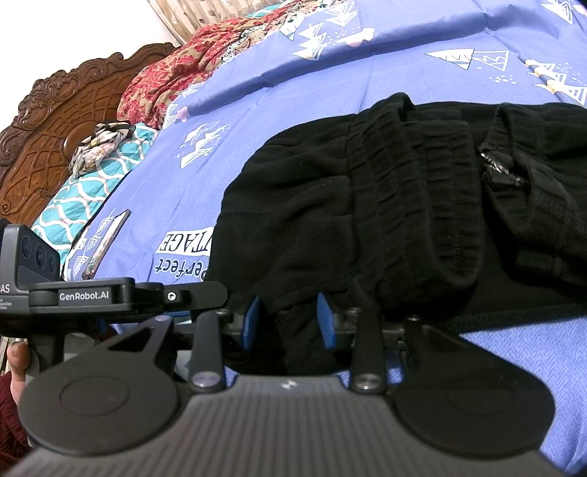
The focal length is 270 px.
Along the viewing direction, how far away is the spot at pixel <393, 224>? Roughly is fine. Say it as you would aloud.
one hundred twenty-nine millimetres
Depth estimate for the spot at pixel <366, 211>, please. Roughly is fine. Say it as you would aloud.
one hundred forty-seven millimetres
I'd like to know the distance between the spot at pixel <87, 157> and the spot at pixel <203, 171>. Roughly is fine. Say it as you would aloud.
five hundred sixty-five millimetres
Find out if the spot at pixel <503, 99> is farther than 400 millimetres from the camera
no
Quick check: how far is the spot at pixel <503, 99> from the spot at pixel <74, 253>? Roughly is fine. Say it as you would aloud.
eight hundred sixty millimetres
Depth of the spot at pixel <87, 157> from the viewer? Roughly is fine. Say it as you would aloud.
six hundred fifty-two millimetres
